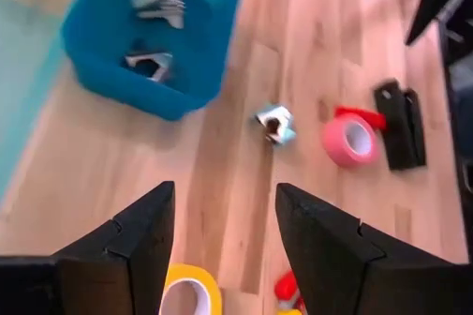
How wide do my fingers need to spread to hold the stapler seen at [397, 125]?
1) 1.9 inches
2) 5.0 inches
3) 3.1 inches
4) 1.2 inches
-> 1
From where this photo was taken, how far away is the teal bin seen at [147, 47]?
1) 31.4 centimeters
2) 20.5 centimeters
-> 1
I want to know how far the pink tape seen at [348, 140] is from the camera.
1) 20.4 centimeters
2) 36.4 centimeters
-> 2
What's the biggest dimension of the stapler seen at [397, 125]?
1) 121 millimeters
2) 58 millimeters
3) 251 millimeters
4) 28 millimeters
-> 1
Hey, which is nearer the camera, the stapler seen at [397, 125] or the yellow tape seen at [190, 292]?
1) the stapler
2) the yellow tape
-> 2
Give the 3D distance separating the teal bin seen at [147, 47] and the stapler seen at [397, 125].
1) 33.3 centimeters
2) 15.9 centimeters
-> 1
